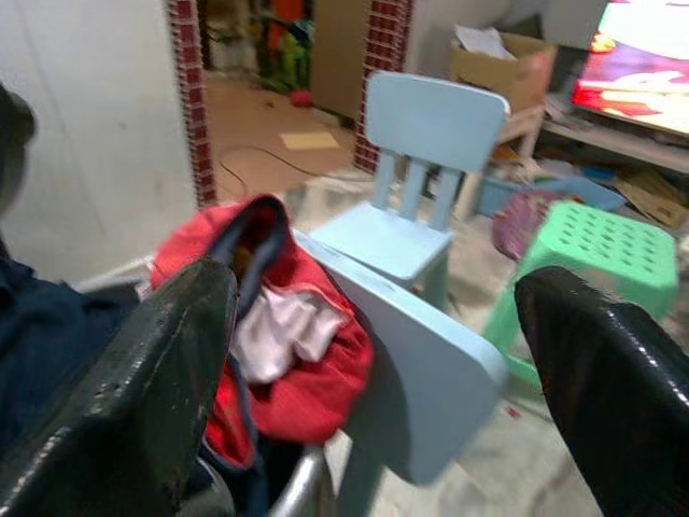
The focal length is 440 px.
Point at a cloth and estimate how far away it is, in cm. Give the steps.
Pixel: (287, 325)
Opposite edges: (253, 382), (311, 292)
Span in the image = sqrt((311 - 253)^2 + (382 - 292)^2) = 107 px
Actual span: about 8.7 cm
Depth = focal length * actual span / span in the image = 440 * 8.7 / 107 = 35.8 cm
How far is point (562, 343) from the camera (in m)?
0.08
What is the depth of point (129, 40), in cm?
100.1
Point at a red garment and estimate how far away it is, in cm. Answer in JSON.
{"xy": [303, 408], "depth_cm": 33.6}
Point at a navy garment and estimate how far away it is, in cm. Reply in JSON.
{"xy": [56, 329], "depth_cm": 32.7}
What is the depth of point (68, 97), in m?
0.96
